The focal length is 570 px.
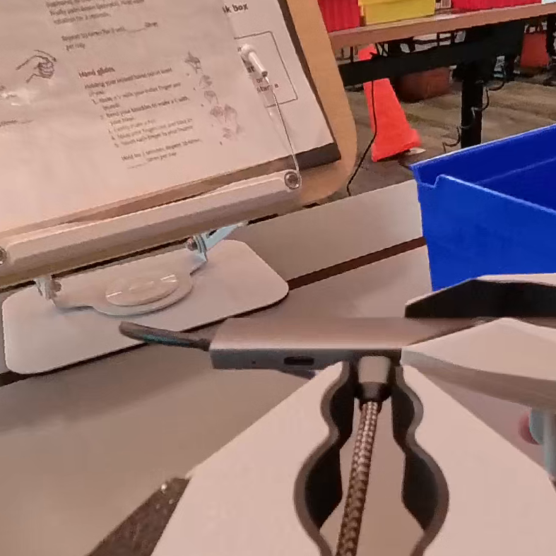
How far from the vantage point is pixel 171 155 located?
1.371ft

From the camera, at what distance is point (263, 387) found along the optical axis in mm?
388

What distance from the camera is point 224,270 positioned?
1.869 feet

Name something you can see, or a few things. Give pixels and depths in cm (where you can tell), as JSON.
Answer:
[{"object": "grey hub", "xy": [306, 340], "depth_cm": 16.4}, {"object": "braided cable", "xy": [353, 509]}]

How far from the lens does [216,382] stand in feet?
1.320

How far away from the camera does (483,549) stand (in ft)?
0.235

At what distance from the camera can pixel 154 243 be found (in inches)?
16.19

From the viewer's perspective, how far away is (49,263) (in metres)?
0.382
